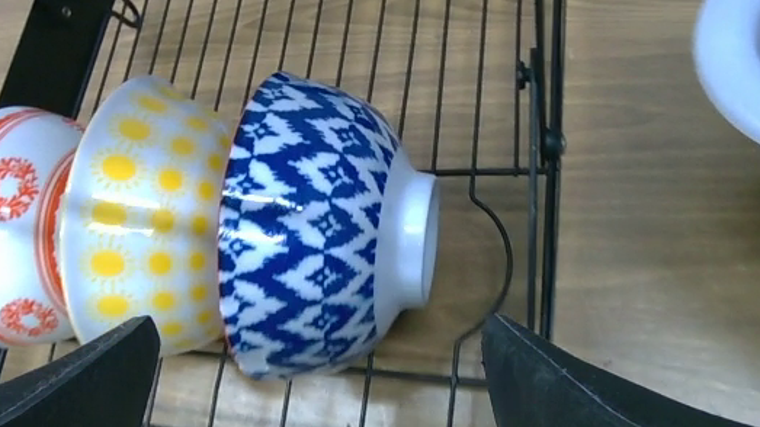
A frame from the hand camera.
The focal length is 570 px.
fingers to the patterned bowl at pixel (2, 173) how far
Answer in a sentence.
The patterned bowl at pixel (2, 173) is located 6.2 in from the end effector's fingertips.

